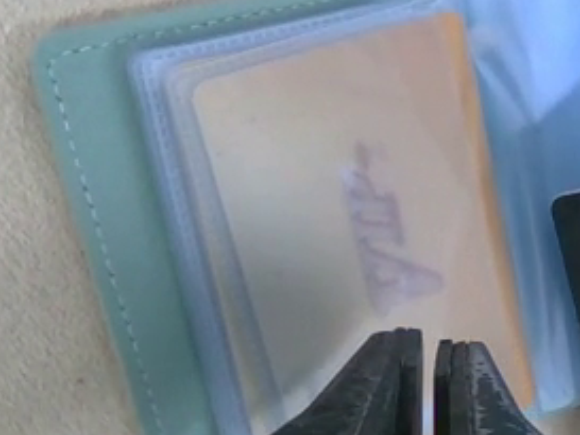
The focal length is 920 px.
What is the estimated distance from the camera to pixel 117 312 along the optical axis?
167 millimetres

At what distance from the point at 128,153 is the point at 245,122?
21 millimetres

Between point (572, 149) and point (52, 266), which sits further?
point (572, 149)

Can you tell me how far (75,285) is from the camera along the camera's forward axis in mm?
165

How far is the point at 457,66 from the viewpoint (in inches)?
6.63

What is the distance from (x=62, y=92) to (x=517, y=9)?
0.084 m

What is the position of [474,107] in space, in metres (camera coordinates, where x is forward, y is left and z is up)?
(0.172, -0.035, 0.021)

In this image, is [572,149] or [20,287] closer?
[20,287]

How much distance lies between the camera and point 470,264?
17.9 centimetres

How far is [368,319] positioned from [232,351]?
25mm

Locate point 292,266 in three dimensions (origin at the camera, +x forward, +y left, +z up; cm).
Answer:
(16.8, -0.1, -0.9)

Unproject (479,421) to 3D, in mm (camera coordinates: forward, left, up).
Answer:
(100, -21, -23)

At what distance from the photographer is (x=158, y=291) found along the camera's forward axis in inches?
6.62

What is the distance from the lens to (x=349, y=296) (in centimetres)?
17.1

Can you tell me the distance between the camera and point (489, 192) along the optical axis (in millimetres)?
178

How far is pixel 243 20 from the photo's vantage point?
0.542ft

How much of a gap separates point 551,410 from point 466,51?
0.286 feet

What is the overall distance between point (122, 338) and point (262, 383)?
26 millimetres

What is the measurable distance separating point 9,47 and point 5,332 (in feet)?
0.152

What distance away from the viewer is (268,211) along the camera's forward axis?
16.4 centimetres
